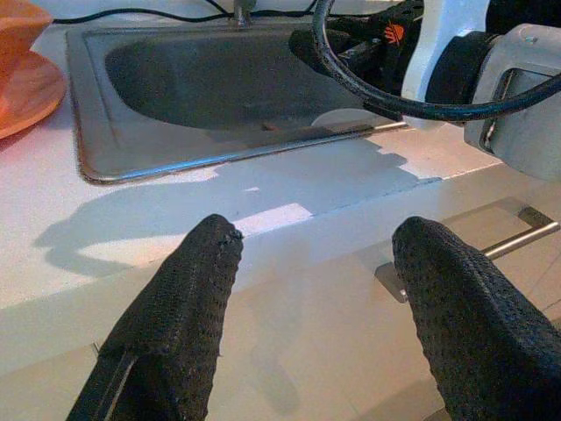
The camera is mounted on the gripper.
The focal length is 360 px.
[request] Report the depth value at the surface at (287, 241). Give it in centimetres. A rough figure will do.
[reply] The camera is 17 centimetres from the surface at (287, 241).
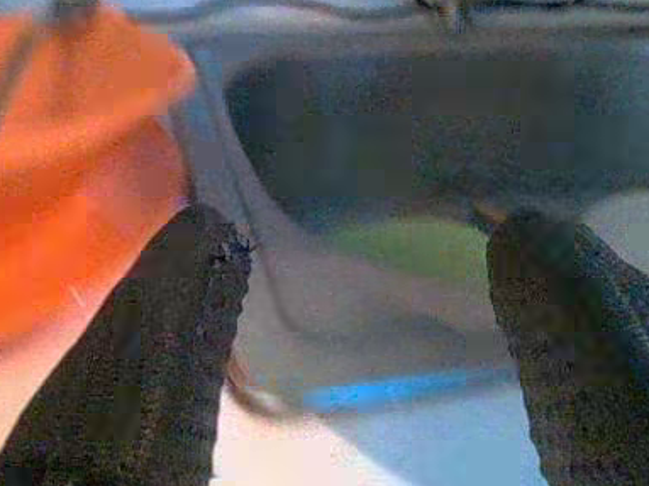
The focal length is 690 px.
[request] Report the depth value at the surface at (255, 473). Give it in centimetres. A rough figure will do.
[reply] The camera is 17 centimetres from the surface at (255, 473).
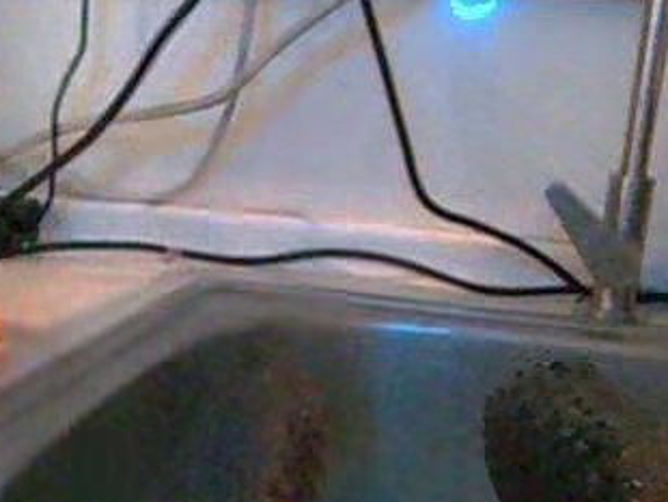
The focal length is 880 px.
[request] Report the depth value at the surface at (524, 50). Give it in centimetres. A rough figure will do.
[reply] The camera is 55 centimetres from the surface at (524, 50).
